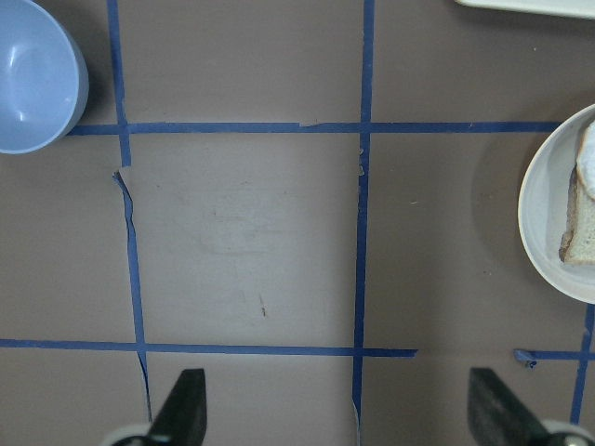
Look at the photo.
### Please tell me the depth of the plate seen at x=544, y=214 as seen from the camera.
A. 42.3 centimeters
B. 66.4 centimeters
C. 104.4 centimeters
A

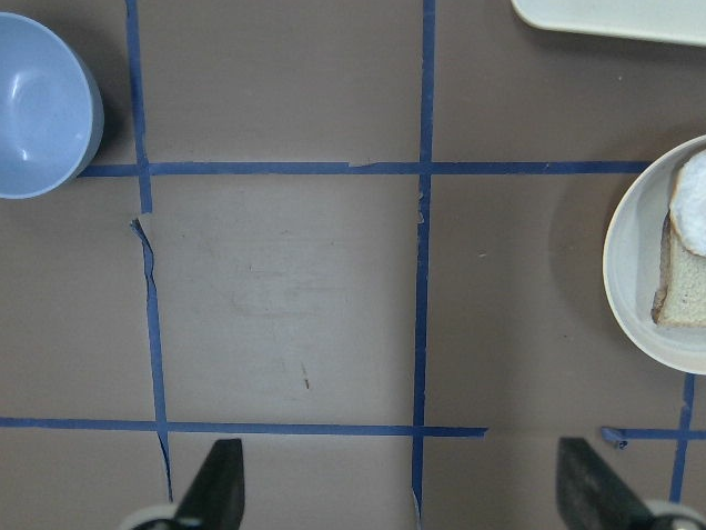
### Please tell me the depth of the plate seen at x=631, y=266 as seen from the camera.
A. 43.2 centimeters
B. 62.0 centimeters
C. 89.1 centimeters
A

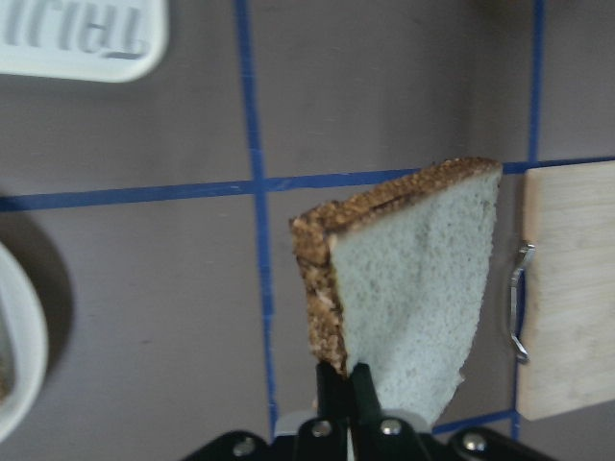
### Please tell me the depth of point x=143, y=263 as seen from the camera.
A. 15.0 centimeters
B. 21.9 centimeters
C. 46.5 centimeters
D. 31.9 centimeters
D

